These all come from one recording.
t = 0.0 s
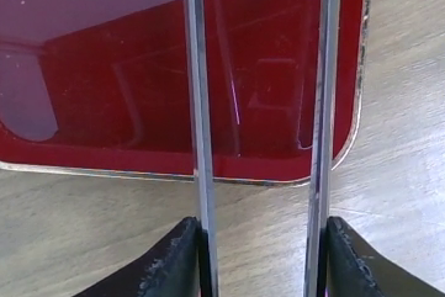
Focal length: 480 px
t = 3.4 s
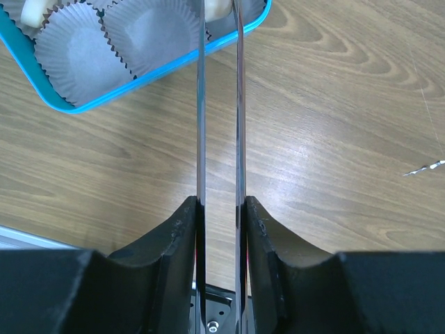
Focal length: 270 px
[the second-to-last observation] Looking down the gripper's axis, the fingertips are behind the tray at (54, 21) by 3.9 in.
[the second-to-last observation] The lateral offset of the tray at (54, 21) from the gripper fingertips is 3.5 in to the left.
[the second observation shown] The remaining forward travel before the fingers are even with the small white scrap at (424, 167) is 4.4 in.
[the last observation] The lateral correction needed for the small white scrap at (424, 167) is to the right.
